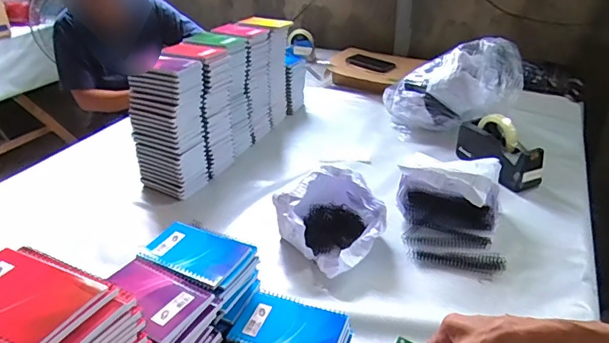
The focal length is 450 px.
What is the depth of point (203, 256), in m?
0.603
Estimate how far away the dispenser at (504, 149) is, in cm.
105.0
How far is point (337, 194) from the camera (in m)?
0.775
